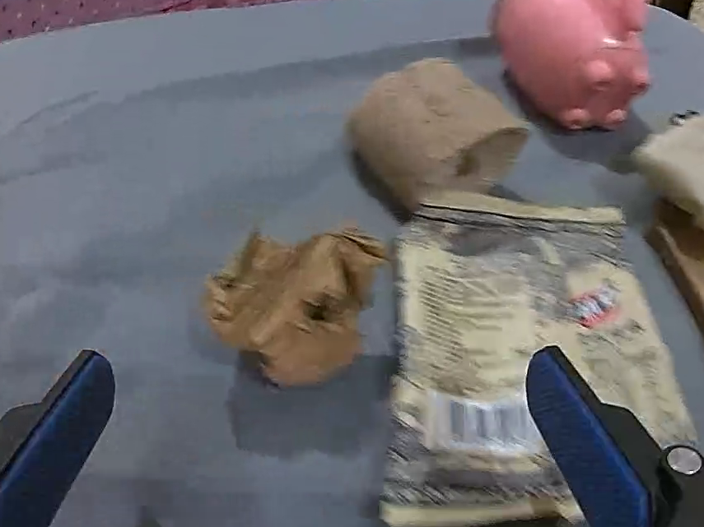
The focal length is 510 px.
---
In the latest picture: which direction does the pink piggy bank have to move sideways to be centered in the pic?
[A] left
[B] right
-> A
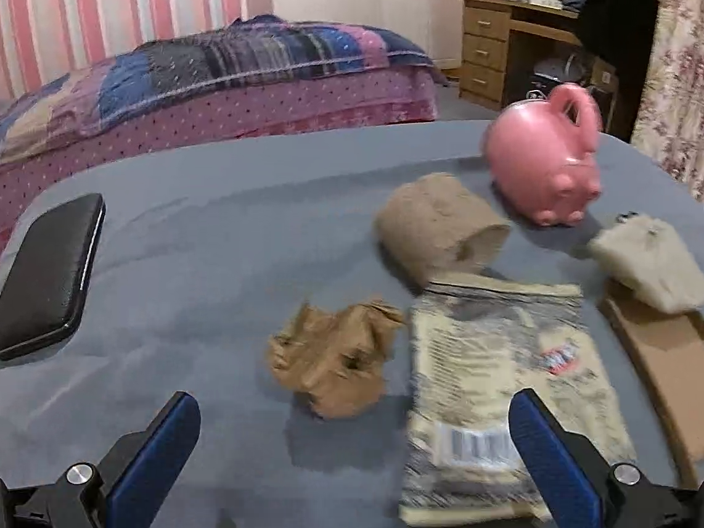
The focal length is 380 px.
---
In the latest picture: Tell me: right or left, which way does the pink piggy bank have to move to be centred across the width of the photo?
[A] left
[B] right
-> A
